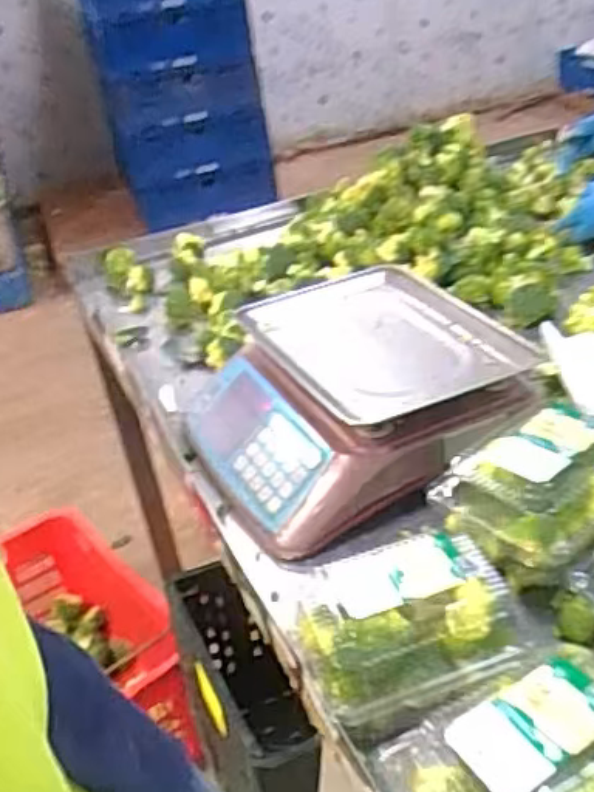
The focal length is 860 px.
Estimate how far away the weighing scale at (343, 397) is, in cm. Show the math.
Edge pixels: (244, 527), (523, 336)
True span ≈ 39.6 cm
Apparent span = √((523 - 244)² + (527 - 336)²) = 338 px
Depth = focal length × true span / apparent span = 860 × 39.6 / 338 = 100.8 cm
